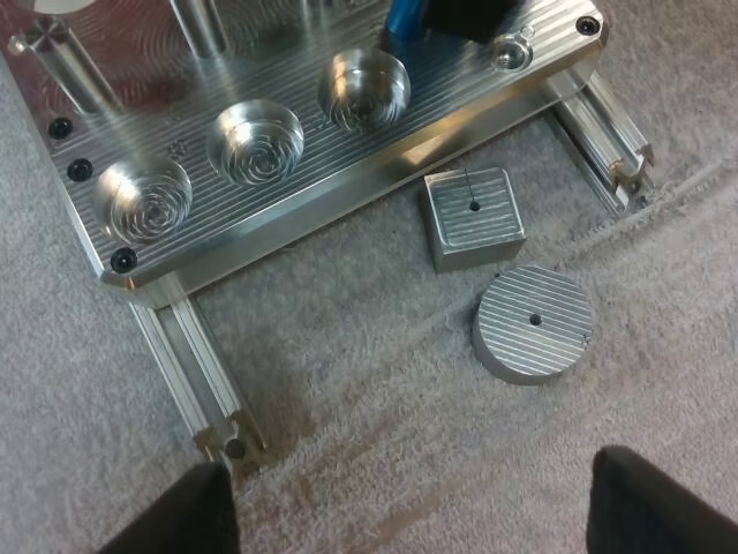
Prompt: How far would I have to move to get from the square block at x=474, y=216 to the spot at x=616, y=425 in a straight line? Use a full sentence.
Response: In the real scene, the square block at x=474, y=216 and the spot at x=616, y=425 are separated by 11.4 centimetres, point to point.

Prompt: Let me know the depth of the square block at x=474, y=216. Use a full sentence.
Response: The square block at x=474, y=216 lies at roughly 31.7 centimetres from the camera.

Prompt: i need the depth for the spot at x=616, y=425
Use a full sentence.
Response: From the viewpoint of this photo, the spot at x=616, y=425 is 31.8 centimetres away.

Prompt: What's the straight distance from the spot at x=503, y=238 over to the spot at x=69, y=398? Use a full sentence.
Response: The vector from the spot at x=503, y=238 to the spot at x=69, y=398 has a length of 21.0 centimetres.

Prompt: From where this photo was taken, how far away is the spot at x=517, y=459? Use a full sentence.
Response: Looking through the camera, the spot at x=517, y=459 is about 31.4 centimetres away.

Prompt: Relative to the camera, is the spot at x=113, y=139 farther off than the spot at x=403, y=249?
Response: No.

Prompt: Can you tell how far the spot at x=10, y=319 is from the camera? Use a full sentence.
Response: The distance from the camera to the spot at x=10, y=319 is 33.5 centimetres.

